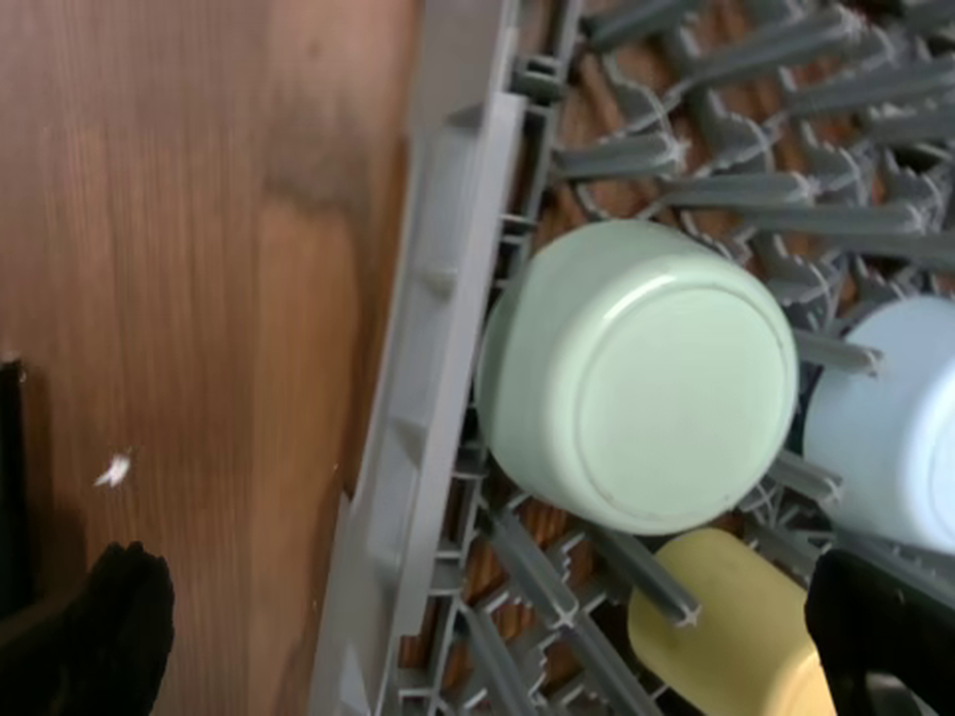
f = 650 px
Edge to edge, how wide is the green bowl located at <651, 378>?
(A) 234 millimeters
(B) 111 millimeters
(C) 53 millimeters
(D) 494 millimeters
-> (B) 111 millimeters
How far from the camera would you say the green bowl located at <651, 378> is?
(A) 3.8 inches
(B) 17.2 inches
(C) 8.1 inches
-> (C) 8.1 inches
